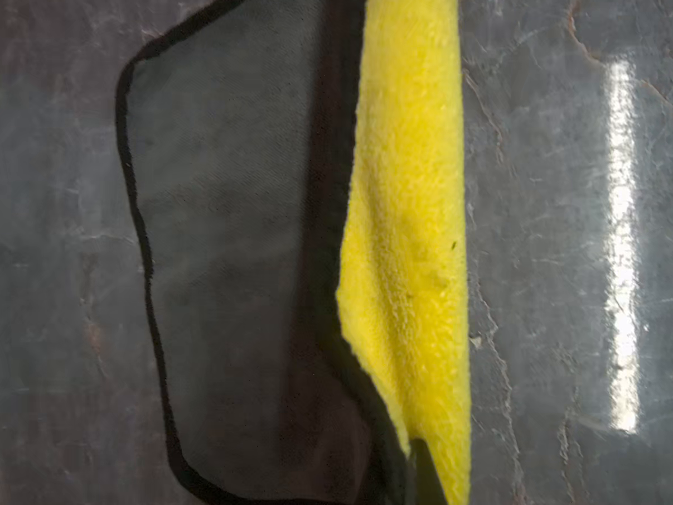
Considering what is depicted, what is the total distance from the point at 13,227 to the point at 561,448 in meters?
0.38

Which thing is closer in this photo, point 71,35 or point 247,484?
point 247,484

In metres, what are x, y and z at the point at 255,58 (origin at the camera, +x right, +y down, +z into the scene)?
(-0.048, -0.113, 0.244)

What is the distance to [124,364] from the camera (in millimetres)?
267

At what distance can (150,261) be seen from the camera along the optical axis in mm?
265

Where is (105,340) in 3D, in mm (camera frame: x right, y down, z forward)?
(-146, 53, 274)

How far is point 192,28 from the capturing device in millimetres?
272

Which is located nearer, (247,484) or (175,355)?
(247,484)

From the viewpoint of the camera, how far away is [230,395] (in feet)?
0.75

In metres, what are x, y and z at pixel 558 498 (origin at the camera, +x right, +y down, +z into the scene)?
(0.110, 0.114, 0.171)

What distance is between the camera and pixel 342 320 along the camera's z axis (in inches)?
4.03

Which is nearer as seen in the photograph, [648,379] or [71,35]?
[648,379]

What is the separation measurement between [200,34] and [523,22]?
0.21 metres

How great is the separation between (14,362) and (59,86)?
185mm

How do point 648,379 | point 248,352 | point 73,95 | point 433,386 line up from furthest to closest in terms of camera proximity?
point 73,95 > point 248,352 > point 648,379 > point 433,386

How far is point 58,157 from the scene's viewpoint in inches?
11.96

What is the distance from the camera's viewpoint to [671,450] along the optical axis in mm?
155

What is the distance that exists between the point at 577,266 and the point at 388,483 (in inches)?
6.14

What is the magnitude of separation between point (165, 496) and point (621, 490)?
0.827 ft

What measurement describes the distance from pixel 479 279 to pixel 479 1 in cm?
15.3

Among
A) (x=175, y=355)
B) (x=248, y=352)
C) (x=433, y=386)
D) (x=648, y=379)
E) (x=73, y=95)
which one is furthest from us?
(x=73, y=95)

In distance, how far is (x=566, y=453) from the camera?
0.17m

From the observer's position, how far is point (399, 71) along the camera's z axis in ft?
0.34
